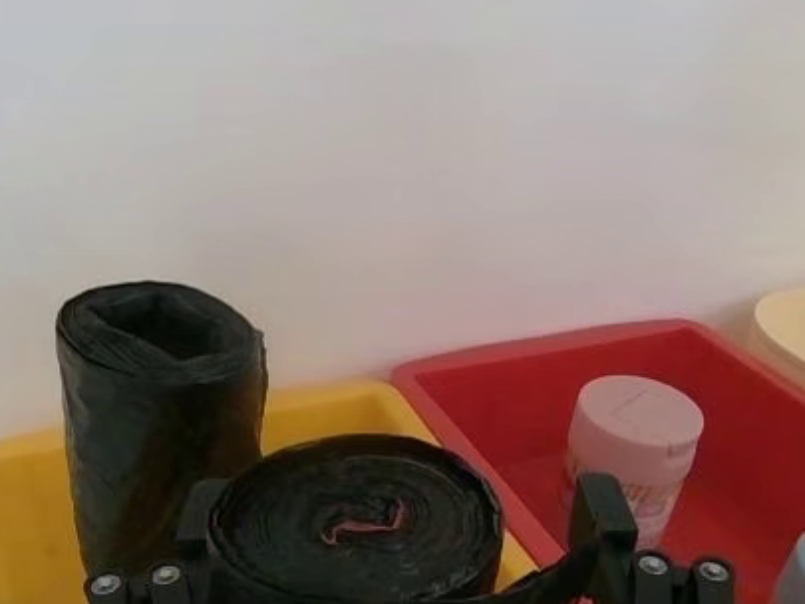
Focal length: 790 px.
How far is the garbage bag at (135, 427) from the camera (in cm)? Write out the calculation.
True size ~ 4.6 cm
Edge pixels: (66, 434), (260, 416)
Size in pixels = sqrt((260 - 66)**2 + (434 - 416)**2) = 195 px
Depth = focal length * true size / size in pixels = 790 * 4.6 / 195 = 18.6 cm
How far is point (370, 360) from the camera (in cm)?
35.7
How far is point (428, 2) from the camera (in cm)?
30.2
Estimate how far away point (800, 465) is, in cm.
36.9
